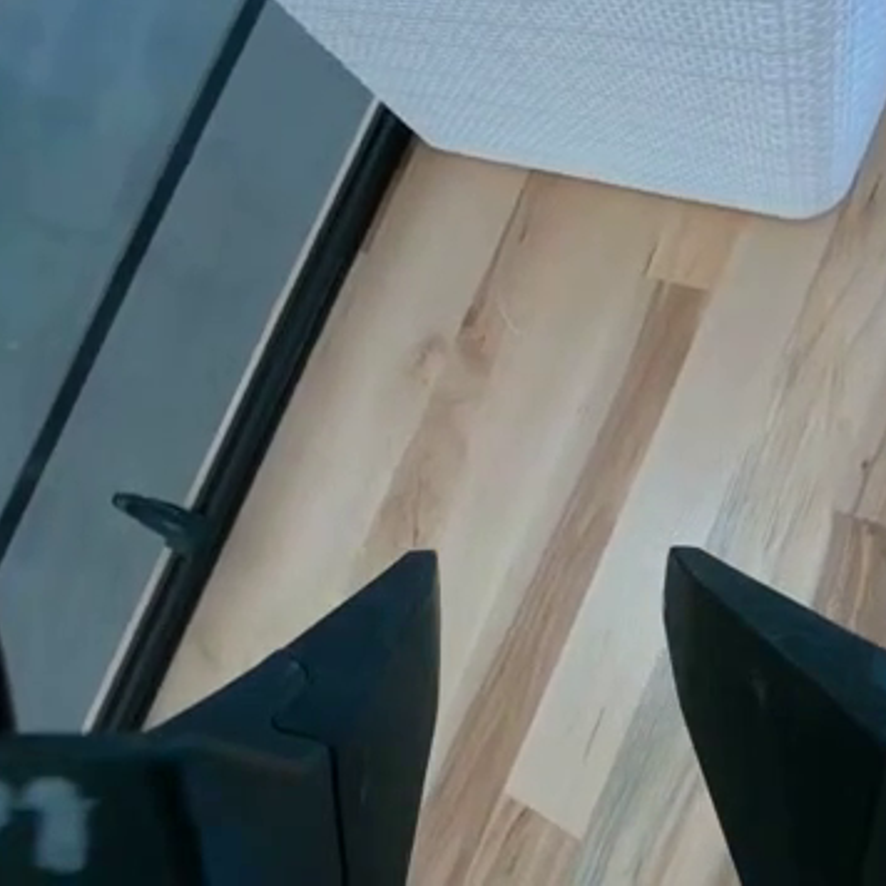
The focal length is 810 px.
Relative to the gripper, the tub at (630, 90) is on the right.
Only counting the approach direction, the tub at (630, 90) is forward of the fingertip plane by 0.27 metres.
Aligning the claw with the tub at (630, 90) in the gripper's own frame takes 0.05 metres right and 0.08 metres up.
